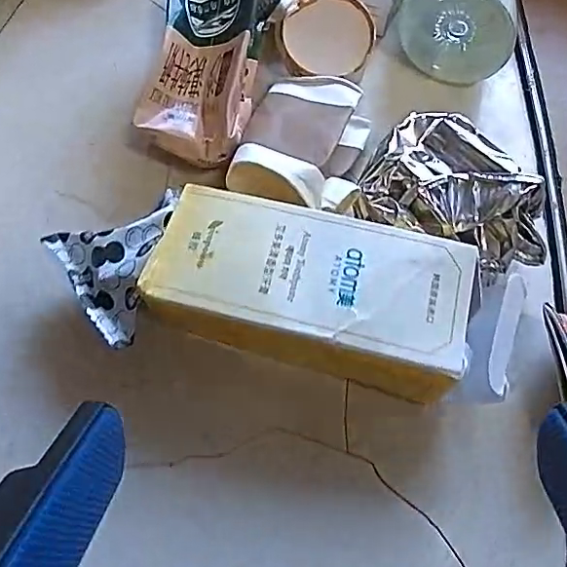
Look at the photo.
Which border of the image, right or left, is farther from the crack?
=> left
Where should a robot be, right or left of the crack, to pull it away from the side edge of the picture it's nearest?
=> left
